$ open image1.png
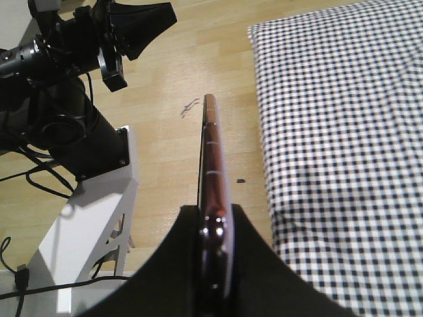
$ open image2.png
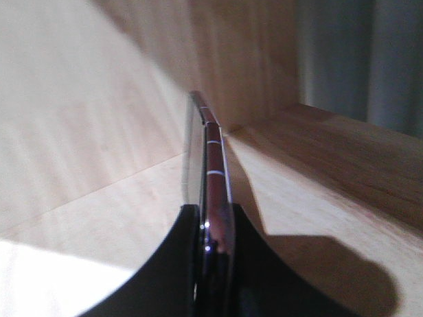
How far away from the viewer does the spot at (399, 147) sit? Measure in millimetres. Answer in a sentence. The estimated depth of the spot at (399, 147) from the camera is 258 mm.
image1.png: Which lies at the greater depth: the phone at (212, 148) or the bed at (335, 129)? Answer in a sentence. Out of the phone at (212, 148) and the bed at (335, 129), the one further from the camera is the bed.
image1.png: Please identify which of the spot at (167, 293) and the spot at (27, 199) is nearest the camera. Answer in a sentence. Of the spot at (167, 293) and the spot at (27, 199), the lower depth value goes to the spot at (167, 293).
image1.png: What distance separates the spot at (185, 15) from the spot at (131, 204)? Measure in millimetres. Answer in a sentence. In the real scene, the spot at (185, 15) and the spot at (131, 204) are separated by 1752 mm, point to point.
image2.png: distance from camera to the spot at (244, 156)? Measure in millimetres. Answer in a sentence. The distance between the camera and the spot at (244, 156) comes out to 279 mm.
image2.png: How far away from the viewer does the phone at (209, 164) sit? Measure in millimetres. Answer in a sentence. The photo places the phone at (209, 164) at a depth of 114 mm.
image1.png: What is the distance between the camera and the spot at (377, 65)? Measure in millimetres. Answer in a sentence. The camera sees the spot at (377, 65) at a depth of 889 mm.
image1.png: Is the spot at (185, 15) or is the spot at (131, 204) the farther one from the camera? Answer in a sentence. Measured from the camera, the farther of the spot at (185, 15) and the spot at (131, 204) is the spot at (185, 15).
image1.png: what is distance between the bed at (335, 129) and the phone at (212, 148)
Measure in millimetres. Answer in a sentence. The distance separating the bed at (335, 129) and the phone at (212, 148) is roughly 749 mm.
